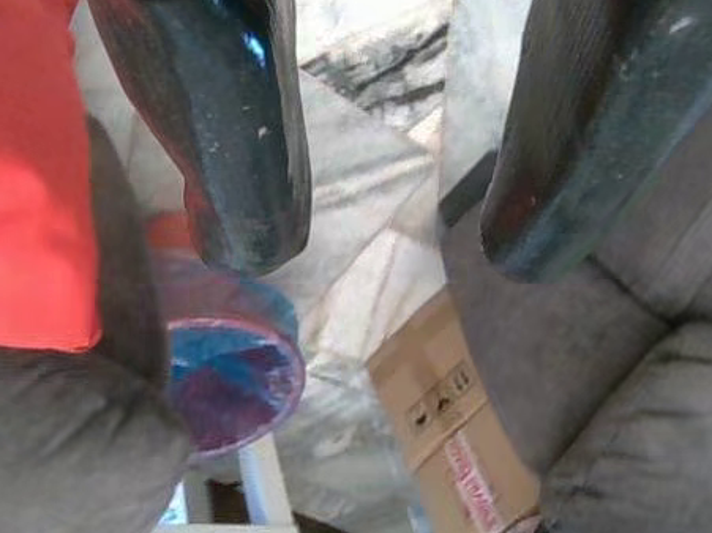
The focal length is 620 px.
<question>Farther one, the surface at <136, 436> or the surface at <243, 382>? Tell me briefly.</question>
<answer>It would be the surface at <243, 382>.</answer>
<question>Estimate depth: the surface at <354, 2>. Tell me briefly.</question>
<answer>Roughly 0.760 metres.</answer>
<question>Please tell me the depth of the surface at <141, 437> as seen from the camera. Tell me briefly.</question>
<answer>The camera is 0.357 metres from the surface at <141, 437>.</answer>
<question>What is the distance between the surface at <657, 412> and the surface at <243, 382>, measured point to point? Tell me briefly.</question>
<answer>It comes to 0.500 metres.</answer>
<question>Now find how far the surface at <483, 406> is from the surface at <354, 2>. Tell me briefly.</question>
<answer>The distance is about 0.630 metres.</answer>
